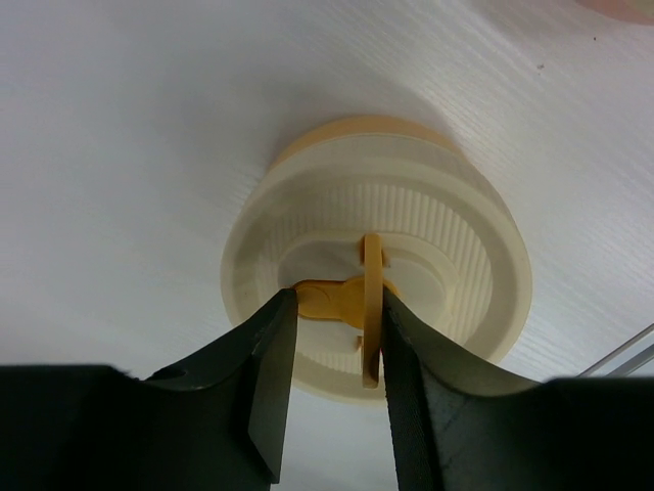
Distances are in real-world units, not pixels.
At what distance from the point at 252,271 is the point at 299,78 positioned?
79 millimetres

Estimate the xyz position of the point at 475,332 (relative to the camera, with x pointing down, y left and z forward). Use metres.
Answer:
(0.034, -0.056, 0.156)

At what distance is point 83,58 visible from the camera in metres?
0.159

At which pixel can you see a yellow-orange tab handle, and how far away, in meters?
(370, 307), 0.125 meters

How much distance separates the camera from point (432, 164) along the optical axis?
0.123 metres

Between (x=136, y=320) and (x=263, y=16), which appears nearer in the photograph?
(x=263, y=16)

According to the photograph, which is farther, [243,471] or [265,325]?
[265,325]

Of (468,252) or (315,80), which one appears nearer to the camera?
(468,252)

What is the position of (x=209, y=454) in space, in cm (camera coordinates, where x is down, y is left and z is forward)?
(3.2, 1.9, 6.0)

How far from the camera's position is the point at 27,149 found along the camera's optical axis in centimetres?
18.1

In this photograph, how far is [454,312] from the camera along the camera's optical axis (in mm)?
152

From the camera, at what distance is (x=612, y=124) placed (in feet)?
0.536

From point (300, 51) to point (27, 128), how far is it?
0.127 meters

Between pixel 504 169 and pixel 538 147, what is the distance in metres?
0.016

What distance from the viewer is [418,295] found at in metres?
0.146

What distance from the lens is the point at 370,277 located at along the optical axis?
5.01 inches

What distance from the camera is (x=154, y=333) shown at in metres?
0.241

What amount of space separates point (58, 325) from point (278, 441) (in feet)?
0.671
